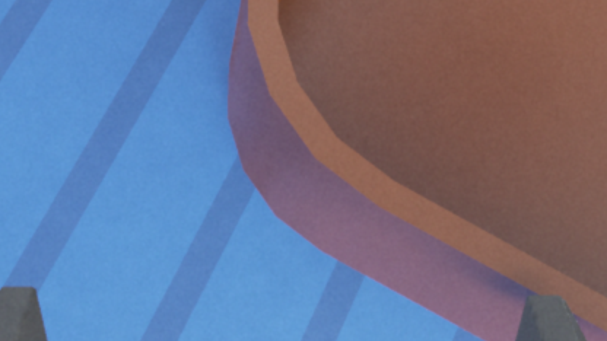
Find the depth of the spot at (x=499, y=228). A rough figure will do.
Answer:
I'd say 0.23 m.
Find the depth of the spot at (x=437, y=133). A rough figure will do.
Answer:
I'd say 0.23 m.
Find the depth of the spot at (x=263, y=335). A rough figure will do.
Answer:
I'd say 0.21 m.
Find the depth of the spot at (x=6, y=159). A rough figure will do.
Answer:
I'd say 0.21 m.
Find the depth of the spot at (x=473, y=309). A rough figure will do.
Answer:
I'd say 0.20 m.
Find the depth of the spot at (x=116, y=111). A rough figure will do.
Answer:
I'd say 0.22 m.
